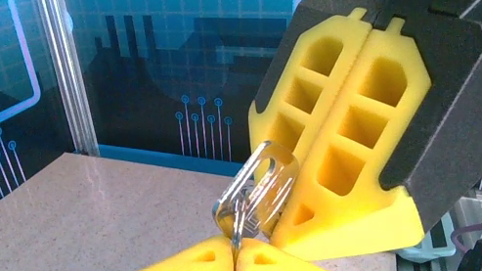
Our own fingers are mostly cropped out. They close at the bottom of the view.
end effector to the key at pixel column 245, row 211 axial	0.2 inches
